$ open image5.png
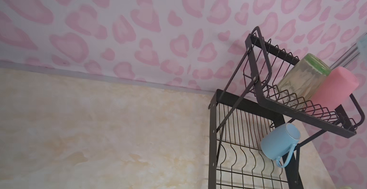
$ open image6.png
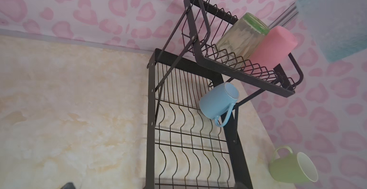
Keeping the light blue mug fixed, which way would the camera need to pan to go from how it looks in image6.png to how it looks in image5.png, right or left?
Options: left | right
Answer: left
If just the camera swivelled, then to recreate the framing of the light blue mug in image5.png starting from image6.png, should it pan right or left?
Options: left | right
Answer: left
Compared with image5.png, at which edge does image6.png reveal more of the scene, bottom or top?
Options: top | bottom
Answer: bottom
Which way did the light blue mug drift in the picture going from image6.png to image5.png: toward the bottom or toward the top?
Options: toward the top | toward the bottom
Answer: toward the bottom
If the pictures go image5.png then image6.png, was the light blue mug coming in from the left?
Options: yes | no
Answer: no
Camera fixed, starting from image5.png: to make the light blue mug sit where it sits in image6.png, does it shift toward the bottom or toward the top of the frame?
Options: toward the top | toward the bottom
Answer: toward the top
